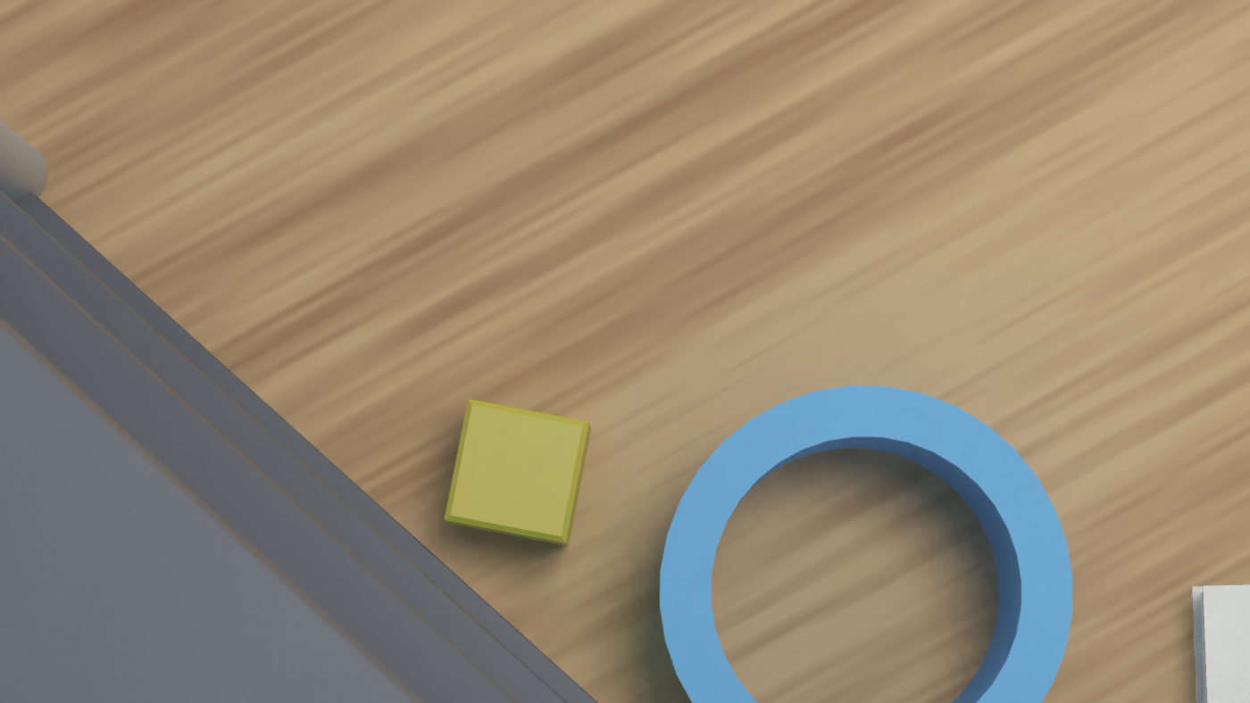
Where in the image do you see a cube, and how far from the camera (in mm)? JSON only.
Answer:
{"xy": [518, 472], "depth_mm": 757}

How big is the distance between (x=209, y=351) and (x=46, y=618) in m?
0.467

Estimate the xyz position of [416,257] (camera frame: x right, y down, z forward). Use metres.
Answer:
(-0.055, -0.025, 0.794)

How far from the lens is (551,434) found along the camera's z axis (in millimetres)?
758

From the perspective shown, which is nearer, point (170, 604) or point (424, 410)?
point (170, 604)

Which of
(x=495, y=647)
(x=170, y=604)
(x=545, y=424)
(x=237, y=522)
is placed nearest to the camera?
(x=170, y=604)

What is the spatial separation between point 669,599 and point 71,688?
1.373ft

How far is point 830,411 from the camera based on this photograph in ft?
2.432

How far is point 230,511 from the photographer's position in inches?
18.77

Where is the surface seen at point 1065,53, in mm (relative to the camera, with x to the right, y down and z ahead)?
(116, -79, 798)

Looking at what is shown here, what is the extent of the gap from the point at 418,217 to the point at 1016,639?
193 mm

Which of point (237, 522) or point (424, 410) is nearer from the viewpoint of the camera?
point (237, 522)

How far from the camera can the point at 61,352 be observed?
18.87 inches

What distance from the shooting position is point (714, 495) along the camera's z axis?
740mm

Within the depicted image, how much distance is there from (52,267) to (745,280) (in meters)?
0.221

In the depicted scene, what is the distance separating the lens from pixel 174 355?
2.066ft

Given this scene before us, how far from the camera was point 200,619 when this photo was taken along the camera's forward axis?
326 millimetres

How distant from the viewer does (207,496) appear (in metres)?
0.477
